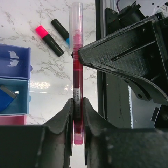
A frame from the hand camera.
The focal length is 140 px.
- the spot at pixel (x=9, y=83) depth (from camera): 309 mm.
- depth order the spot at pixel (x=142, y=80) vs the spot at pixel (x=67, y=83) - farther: The spot at pixel (x=67, y=83).
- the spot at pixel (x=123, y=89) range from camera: 544 mm.
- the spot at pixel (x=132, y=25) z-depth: 137 mm.
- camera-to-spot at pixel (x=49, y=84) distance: 397 mm.
